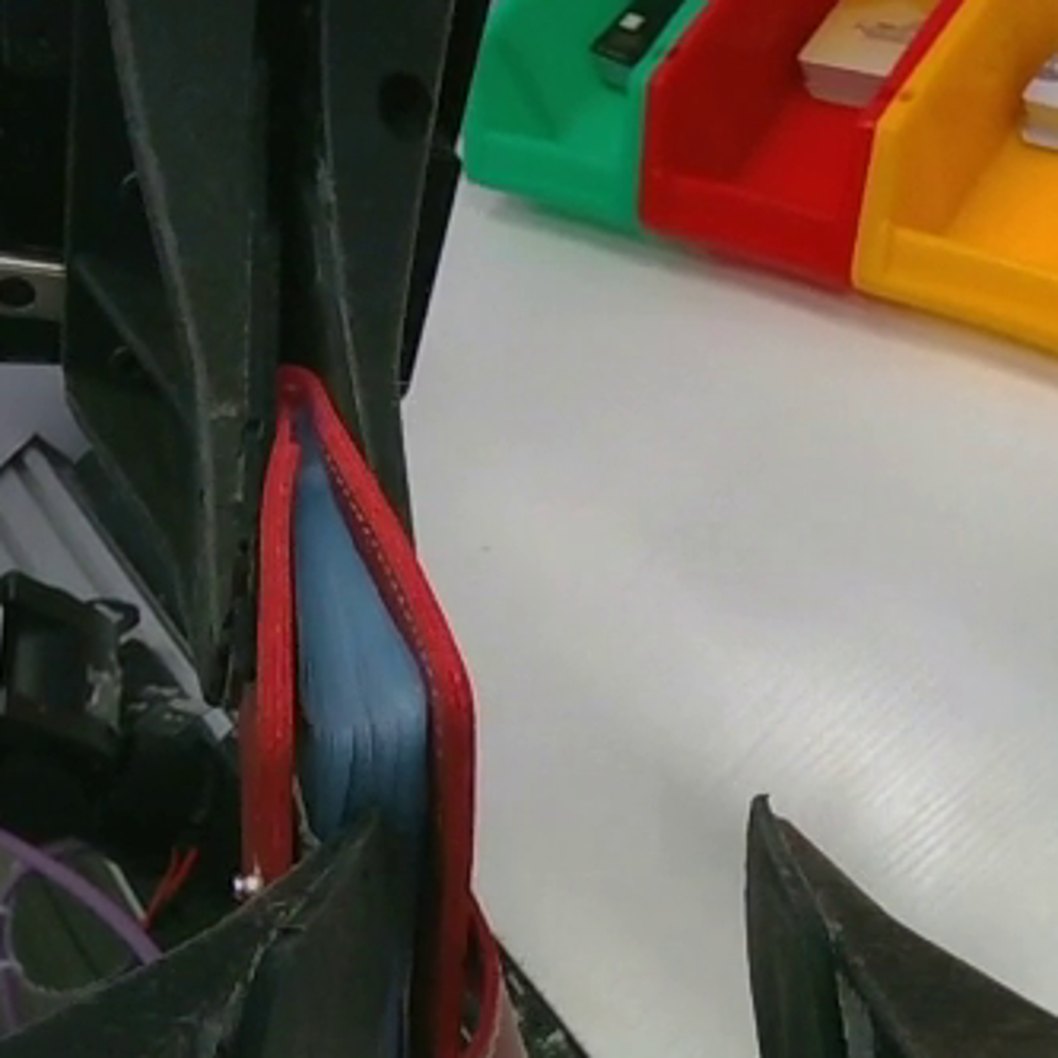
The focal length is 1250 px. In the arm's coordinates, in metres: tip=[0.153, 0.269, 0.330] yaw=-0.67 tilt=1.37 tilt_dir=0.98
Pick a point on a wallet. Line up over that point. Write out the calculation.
Wallet: at (341, 751)
Where the gripper would land: (564, 845)
Error right in the picture: about -0.015 m
Error up in the picture: about 0.004 m
Picture right, in the arm's axes = (cos(yaw), sin(yaw)) = (cos(-0.67), sin(-0.67)) = (0.784, -0.621)
Picture up, in the arm's axes = (-sin(yaw), cos(yaw)) = (0.621, 0.784)
Move = error right * picture right + error up * picture up = -0.015 * (0.784, -0.621) + 0.004 * (0.621, 0.784) = (-0.009, 0.012) m
Goal = tip + move = (0.153, 0.269) + (-0.009, 0.012) = (0.144, 0.281) m
Length of the move = sqrt((-0.009)^2 + 0.012^2) = 0.015 m
Lined up already (within 0.02 m)? 0.015 < 0.02, so yes
